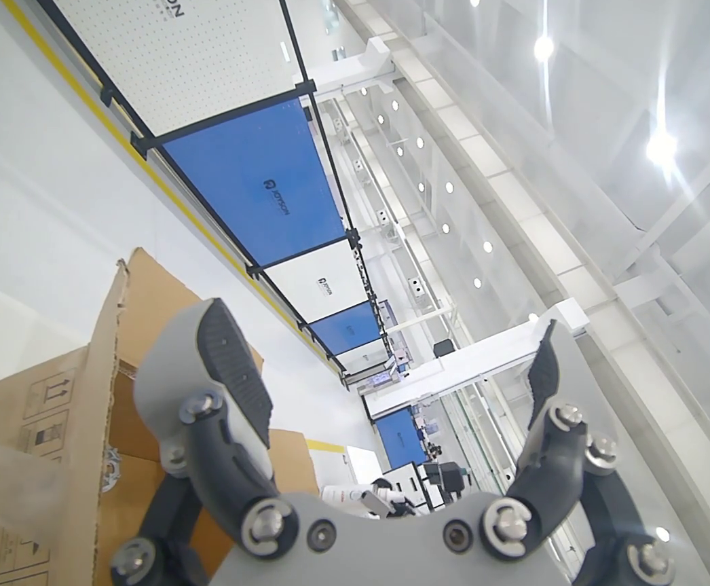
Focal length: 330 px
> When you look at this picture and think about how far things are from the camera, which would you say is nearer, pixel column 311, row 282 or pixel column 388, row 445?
pixel column 311, row 282
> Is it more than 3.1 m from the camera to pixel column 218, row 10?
no
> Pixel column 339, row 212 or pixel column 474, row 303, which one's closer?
pixel column 339, row 212
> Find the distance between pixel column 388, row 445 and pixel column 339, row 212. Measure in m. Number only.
4.91
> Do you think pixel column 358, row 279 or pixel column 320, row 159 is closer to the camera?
pixel column 320, row 159
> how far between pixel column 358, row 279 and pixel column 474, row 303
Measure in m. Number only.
4.34
